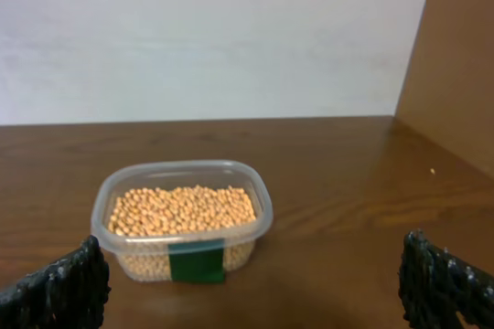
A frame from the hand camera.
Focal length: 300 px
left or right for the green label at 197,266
Left.
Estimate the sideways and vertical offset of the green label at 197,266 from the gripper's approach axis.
Left 4.5cm, down 11.9cm.
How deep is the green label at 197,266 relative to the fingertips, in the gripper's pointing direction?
12.6cm.
